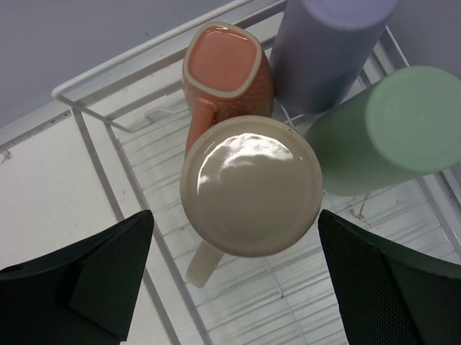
If the photo were rotated 360 degrees, which side would the light green cup end up on, left or right?
Right
If I exchange the positions of the cream mug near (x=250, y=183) and the light green cup, which way does the light green cup travel in this photo, right or left?
Left
